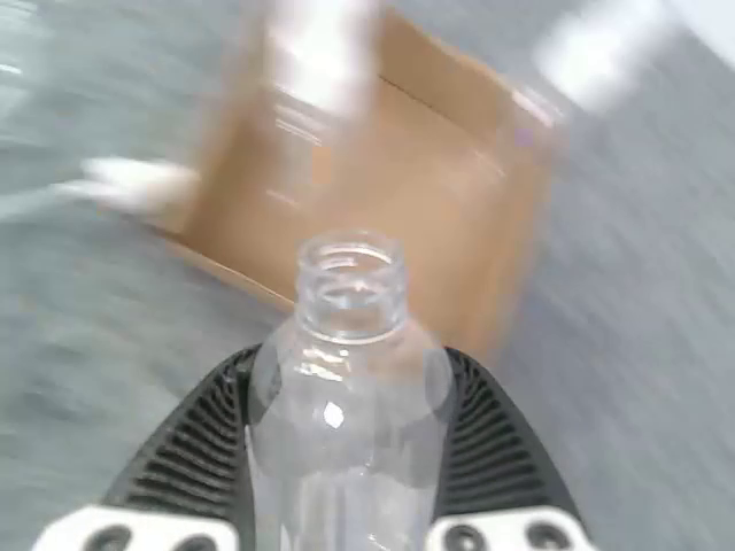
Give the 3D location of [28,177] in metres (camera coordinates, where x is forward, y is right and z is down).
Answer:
(0.259, -0.175, -0.050)

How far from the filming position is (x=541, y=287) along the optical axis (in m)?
0.318

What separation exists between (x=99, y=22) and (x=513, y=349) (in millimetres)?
292

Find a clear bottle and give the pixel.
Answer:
[345, 431]

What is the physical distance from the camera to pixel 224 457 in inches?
3.64

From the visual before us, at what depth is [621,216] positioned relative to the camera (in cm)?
34.5

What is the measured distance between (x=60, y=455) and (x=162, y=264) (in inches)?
3.96

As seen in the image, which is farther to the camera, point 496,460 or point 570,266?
point 570,266

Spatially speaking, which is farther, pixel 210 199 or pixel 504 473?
pixel 210 199

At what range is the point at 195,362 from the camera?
0.860ft

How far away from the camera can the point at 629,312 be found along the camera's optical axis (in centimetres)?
33.0

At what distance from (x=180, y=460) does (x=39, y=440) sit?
0.661ft

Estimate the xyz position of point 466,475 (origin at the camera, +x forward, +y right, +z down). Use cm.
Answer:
(8.9, 1.5, 3.4)

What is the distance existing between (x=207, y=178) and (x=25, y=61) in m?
0.106

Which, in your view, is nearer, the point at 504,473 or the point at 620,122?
the point at 504,473

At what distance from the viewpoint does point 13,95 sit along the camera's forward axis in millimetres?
261

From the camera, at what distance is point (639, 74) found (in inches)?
14.91

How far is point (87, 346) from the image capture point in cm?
25.4
